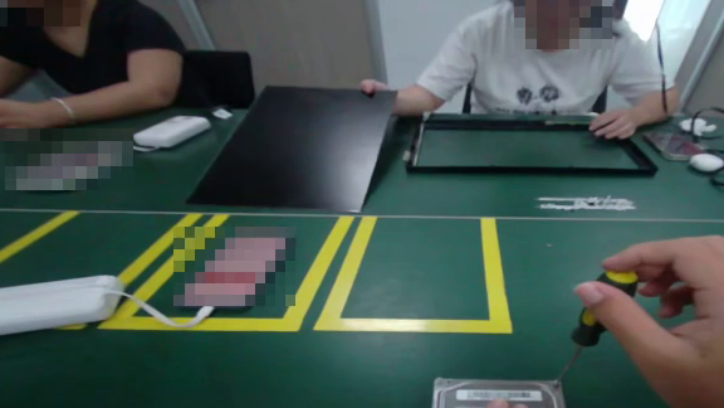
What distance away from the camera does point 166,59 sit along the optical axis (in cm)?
129.0

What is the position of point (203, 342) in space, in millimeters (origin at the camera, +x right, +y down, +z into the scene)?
(-152, 176, 394)

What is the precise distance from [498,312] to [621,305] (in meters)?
0.226

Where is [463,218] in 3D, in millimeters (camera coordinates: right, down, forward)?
(145, 23, 571)

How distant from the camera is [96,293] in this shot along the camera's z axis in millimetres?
453

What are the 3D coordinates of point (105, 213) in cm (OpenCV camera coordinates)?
(-36.8, 3.3, 71.5)

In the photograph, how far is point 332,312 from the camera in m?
0.411

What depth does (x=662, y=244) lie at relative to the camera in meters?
0.158

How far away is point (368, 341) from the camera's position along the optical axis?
36.4 cm

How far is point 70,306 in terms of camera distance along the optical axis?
43.9 centimetres

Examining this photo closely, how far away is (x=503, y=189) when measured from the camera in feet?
2.159

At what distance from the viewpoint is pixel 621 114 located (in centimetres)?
81.5

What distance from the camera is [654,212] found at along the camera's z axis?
20.86 inches

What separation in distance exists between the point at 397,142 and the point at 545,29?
41.6 centimetres
